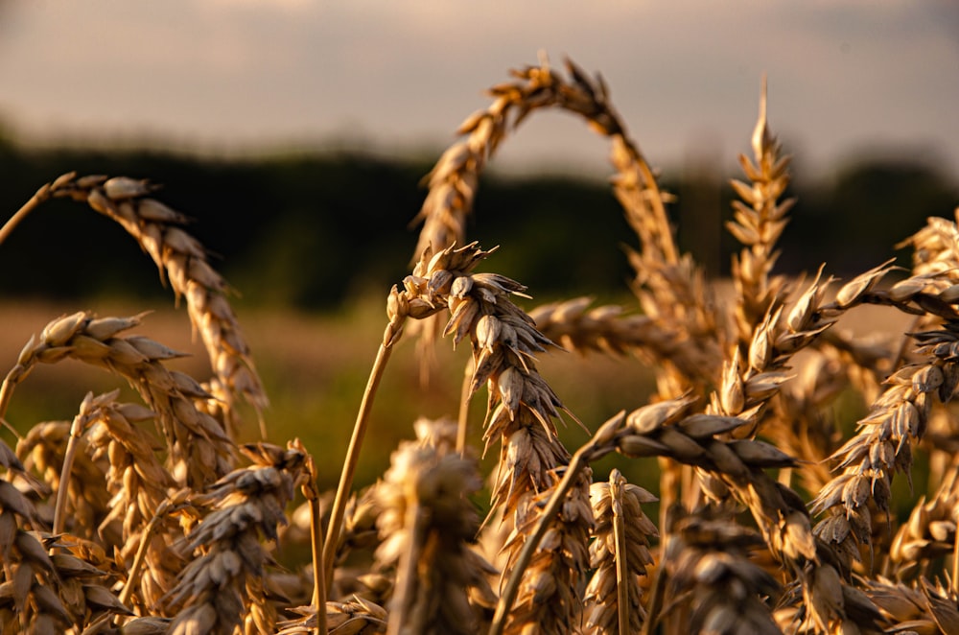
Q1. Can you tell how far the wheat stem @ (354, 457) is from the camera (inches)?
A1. Approximately 13 in

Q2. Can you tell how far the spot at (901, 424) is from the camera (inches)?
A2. Approximately 13 in

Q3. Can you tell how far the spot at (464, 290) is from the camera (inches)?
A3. Approximately 13 in

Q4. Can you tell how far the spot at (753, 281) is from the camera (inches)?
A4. Approximately 19 in

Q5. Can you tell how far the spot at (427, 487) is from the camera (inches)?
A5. Approximately 10 in

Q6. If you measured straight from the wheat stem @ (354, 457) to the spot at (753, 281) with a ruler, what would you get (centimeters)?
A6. Approximately 20 cm

